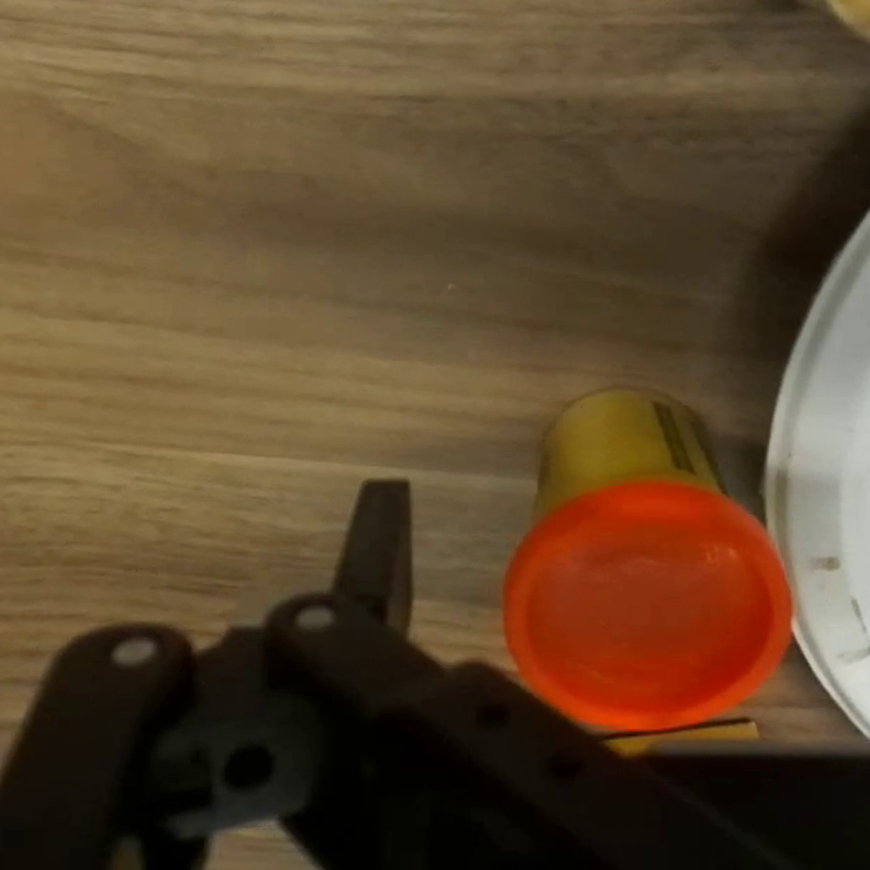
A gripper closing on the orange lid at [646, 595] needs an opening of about 4.9 cm.
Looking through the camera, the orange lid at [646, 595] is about 17.3 cm away.
